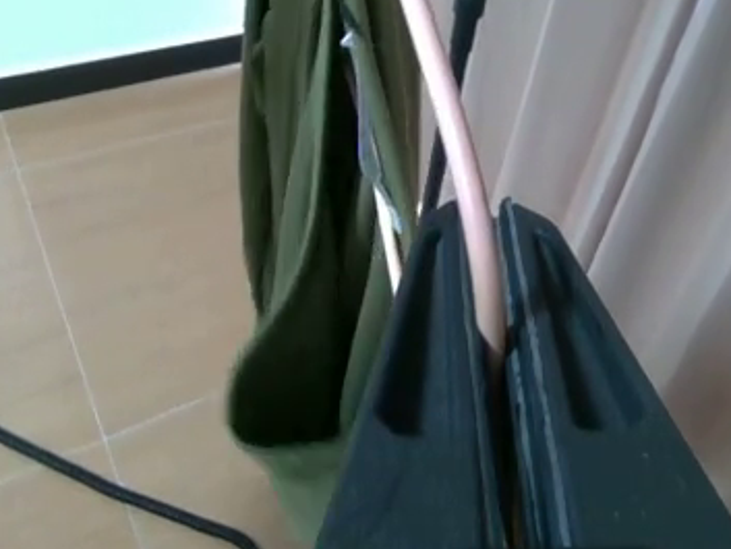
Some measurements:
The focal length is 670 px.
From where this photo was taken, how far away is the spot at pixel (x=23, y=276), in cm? Around 148 cm
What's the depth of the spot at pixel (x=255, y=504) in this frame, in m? Around 1.17 m
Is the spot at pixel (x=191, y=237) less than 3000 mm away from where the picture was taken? Yes
